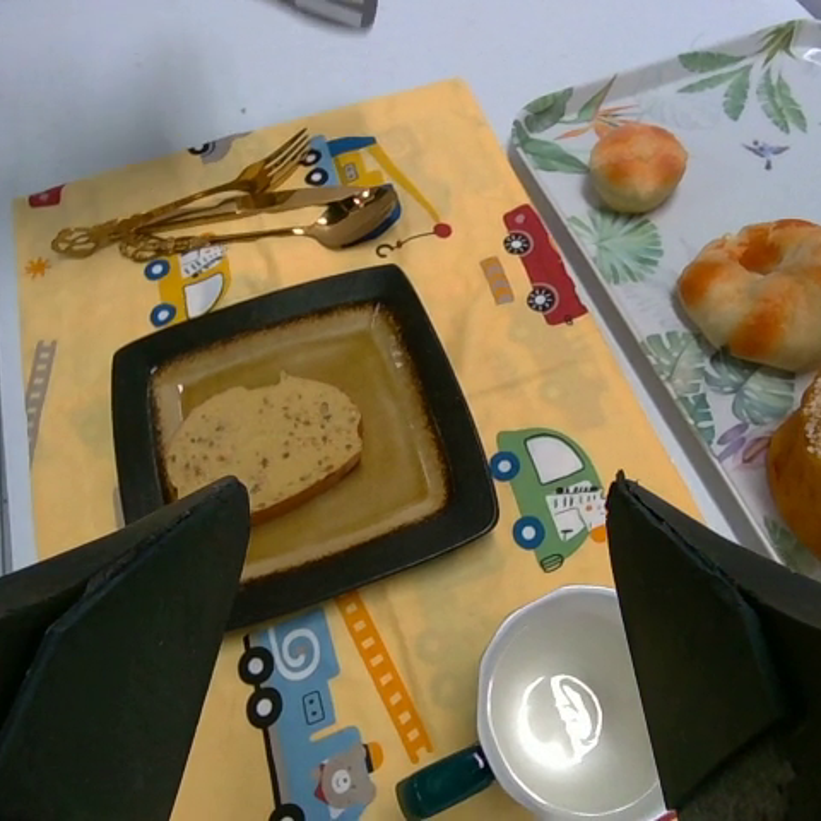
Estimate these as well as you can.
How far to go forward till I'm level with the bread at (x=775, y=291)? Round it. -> 0.22 m ahead.
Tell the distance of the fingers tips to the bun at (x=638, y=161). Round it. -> Around 0.38 m to the bun at (x=638, y=161).
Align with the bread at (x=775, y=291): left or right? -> Right for the bread at (x=775, y=291).
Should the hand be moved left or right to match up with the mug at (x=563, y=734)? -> Right, that's it.
